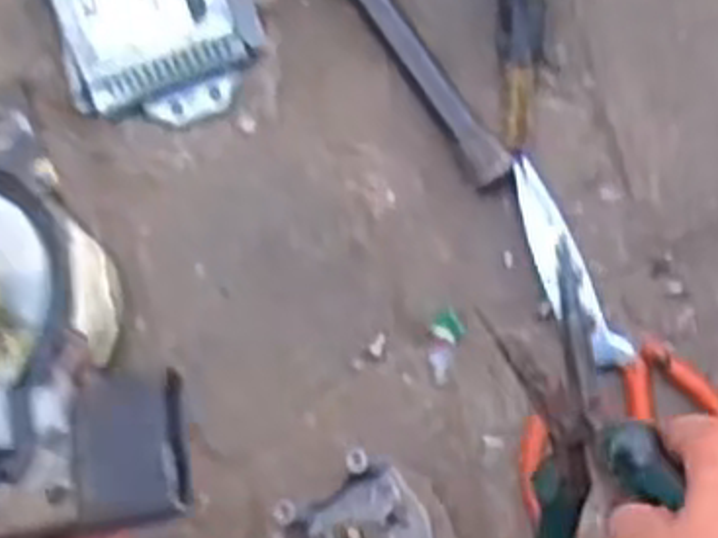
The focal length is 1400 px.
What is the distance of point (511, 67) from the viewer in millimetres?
673

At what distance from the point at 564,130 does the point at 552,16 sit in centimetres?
5.4

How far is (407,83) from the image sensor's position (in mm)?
694

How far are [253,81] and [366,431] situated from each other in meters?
0.178

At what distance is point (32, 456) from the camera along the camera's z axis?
31.5 centimetres

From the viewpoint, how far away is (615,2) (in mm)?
677

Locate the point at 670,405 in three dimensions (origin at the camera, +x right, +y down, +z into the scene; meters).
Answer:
(0.151, 0.066, 0.669)

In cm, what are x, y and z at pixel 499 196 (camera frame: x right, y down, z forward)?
(6.9, -3.6, 68.9)

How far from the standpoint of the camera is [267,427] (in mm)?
694

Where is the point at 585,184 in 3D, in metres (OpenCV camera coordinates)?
(0.111, -0.041, 0.680)

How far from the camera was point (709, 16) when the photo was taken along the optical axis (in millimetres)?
669

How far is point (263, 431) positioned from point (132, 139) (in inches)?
6.07

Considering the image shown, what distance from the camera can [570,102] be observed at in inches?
26.76

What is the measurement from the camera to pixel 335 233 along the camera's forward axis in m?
0.693

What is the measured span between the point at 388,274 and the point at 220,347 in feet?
0.291

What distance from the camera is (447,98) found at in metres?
0.669

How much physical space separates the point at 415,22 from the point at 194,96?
0.368 feet
